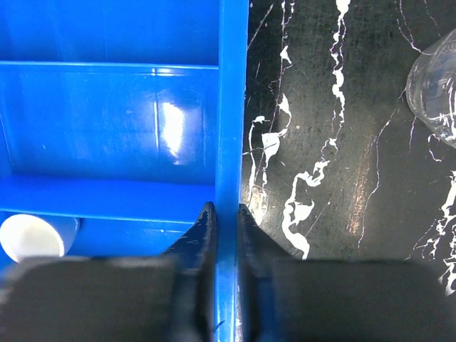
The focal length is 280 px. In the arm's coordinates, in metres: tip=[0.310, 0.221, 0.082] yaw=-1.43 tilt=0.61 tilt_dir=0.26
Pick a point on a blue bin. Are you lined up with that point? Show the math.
Blue bin: at (122, 90)
Spot straight below the gripper: (227, 210)
Error right in the picture: about -0.080 m
Error up in the picture: about 0.064 m
Picture right, in the arm's axes = (cos(yaw), sin(yaw)) = (cos(-1.43), sin(-1.43)) = (0.140, -0.990)
Picture up, in the arm's axes = (-sin(yaw), cos(yaw)) = (0.990, 0.140)
Move = error right * picture right + error up * picture up = -0.080 * (0.140, -0.990) + 0.064 * (0.990, 0.140) = (0.052, 0.088) m
Target = tip + move = (0.310, 0.221) + (0.052, 0.088) = (0.362, 0.309) m
Distance to move = sqrt(0.052^2 + 0.088^2) = 0.102 m
Lined up (within 0.02 m)? 0.102 >= 0.02, so no
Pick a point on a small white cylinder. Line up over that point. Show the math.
Small white cylinder: at (27, 235)
Spot straight below the gripper: (227, 210)
Error right in the picture: about -0.145 m
Error up in the picture: about -0.035 m
Picture right, in the arm's axes = (cos(yaw), sin(yaw)) = (cos(-1.43), sin(-1.43)) = (0.140, -0.990)
Picture up, in the arm's axes = (-sin(yaw), cos(yaw)) = (0.990, 0.140)
Move = error right * picture right + error up * picture up = -0.145 * (0.140, -0.990) + (-0.035) * (0.990, 0.140) = (-0.055, 0.139) m
Target = tip + move = (0.310, 0.221) + (-0.055, 0.139) = (0.255, 0.360) m
Distance to move = sqrt((-0.055)^2 + 0.139^2) = 0.149 m
Already lined up (within 0.02 m)? 0.149 >= 0.02, so no
